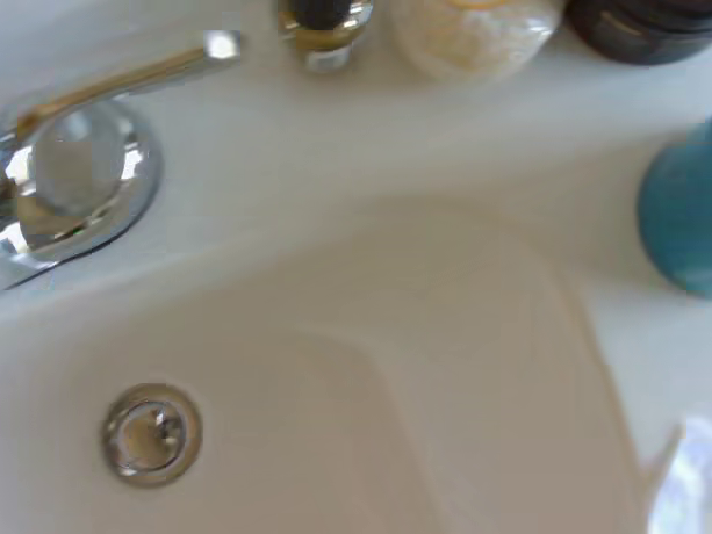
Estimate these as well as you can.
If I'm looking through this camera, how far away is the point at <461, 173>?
About 29.7 cm
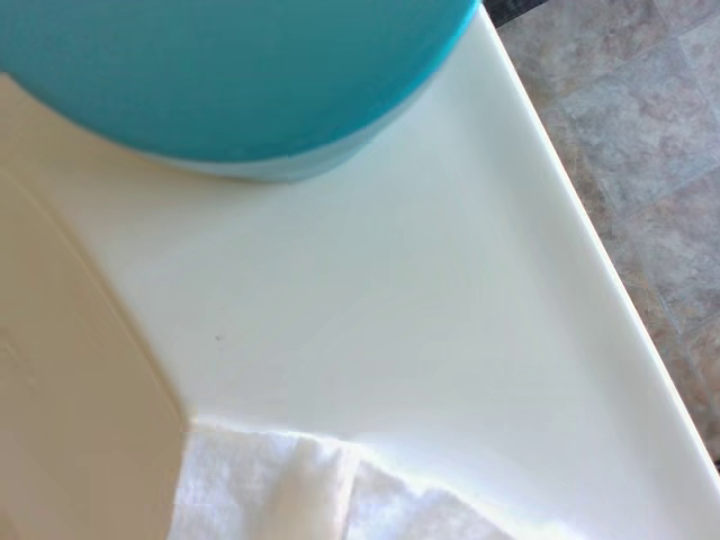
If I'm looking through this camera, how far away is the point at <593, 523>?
About 17.2 cm
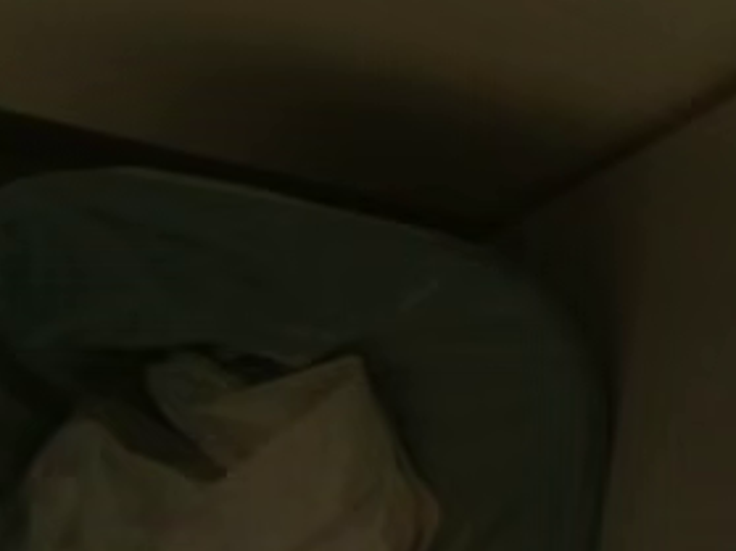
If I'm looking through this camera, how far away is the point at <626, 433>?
About 55.0 cm
